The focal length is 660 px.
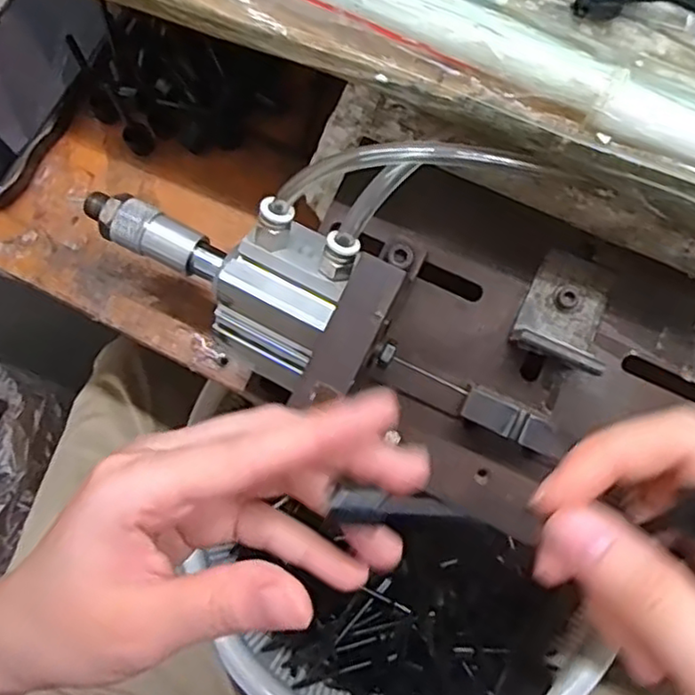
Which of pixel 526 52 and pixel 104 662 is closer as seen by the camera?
pixel 104 662

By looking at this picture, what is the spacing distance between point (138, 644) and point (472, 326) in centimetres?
19.9

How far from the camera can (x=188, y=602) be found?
0.189 meters

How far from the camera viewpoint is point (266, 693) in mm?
485

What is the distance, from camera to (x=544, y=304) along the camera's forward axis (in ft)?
1.020

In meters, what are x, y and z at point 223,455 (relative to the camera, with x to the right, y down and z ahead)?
(-0.037, 0.031, 0.198)

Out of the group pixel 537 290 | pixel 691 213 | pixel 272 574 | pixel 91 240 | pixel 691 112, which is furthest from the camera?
pixel 91 240

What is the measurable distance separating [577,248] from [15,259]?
31.0 cm

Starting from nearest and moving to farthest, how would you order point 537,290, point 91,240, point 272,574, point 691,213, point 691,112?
point 272,574
point 691,112
point 691,213
point 537,290
point 91,240

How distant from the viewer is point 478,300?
1.051 ft

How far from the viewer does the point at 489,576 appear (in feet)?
1.637

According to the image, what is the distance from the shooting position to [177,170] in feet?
1.286

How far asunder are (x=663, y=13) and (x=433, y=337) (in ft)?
0.555

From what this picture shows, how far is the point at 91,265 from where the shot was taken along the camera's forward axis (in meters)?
0.376

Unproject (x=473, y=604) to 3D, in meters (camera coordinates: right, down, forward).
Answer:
(0.092, 0.186, 0.499)

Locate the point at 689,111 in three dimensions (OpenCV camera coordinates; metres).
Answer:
(0.118, -0.082, 0.219)

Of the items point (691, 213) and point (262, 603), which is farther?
point (691, 213)

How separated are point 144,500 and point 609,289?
22.7cm

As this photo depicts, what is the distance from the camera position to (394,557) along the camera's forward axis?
0.214m

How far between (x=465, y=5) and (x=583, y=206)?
0.442ft

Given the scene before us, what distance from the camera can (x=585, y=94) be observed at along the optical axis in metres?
0.223

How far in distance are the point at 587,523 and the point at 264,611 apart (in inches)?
3.56
